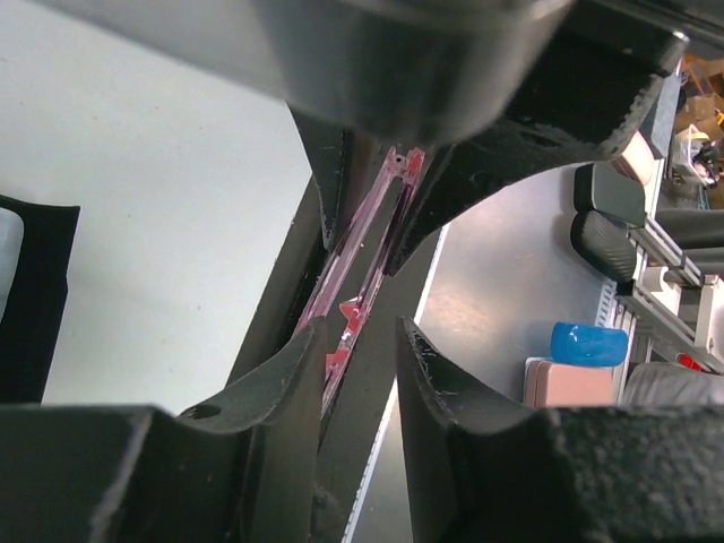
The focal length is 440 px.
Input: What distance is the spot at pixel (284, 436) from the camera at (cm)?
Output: The depth is 8.1 cm.
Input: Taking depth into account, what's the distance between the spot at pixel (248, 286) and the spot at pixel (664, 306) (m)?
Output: They're about 0.743 m apart.
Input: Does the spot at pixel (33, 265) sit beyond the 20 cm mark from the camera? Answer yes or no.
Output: Yes.
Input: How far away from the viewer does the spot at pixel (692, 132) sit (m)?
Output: Estimated at 2.481 m.
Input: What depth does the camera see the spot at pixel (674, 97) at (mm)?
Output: Looks like 769 mm.
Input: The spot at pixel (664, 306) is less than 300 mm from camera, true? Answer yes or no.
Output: No.
